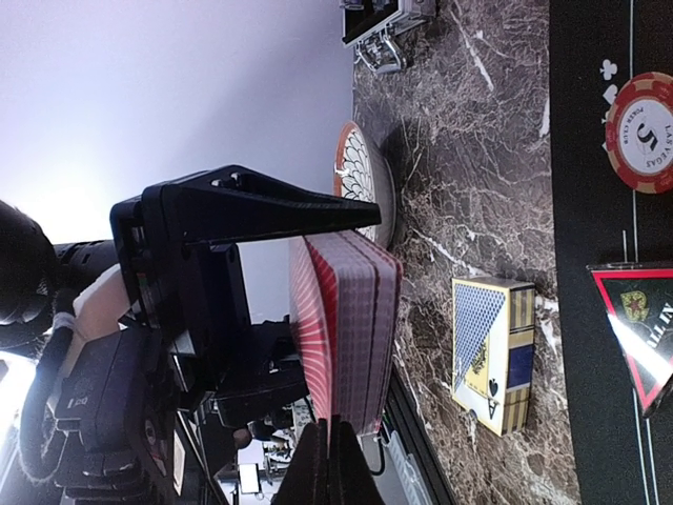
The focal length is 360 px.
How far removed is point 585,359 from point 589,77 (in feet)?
0.42

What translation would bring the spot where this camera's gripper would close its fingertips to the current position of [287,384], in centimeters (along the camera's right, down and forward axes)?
(-1.7, 0.5, 5.4)

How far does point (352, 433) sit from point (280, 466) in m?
3.38

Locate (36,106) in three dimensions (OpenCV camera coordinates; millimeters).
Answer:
(-521, -262, 463)

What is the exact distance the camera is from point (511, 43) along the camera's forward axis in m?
0.17

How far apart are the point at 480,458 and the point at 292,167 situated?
1.668 ft

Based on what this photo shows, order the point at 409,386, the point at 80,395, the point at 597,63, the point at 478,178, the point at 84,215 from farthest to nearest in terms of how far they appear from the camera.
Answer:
the point at 84,215, the point at 409,386, the point at 478,178, the point at 597,63, the point at 80,395

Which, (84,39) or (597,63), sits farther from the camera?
(84,39)

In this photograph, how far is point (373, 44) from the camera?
0.33 m

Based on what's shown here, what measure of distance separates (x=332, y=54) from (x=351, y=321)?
0.55 m

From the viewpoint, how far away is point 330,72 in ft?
1.77

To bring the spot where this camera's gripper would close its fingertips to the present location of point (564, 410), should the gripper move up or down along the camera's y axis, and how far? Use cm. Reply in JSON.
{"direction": "down", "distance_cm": 3.1}

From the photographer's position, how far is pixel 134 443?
65 millimetres

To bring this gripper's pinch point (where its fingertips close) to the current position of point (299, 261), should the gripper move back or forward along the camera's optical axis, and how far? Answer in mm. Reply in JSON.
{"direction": "forward", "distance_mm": 50}

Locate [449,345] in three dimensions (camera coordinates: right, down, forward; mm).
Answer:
(103, 77, 283)

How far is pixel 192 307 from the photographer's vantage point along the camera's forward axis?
0.14 m

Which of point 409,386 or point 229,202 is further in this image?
point 409,386

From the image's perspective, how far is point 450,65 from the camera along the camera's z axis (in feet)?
0.78

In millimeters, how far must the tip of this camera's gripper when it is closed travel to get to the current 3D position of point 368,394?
18

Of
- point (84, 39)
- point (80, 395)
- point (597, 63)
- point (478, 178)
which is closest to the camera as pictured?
point (80, 395)

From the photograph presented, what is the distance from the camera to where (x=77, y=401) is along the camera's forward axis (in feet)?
0.22

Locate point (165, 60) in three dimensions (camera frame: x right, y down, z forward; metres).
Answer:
(-0.262, -0.313, 0.488)

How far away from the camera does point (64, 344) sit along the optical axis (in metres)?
0.08

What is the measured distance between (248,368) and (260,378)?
10mm

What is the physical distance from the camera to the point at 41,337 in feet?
0.47

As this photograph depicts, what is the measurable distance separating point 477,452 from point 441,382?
0.08 metres

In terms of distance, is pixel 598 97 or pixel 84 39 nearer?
pixel 598 97
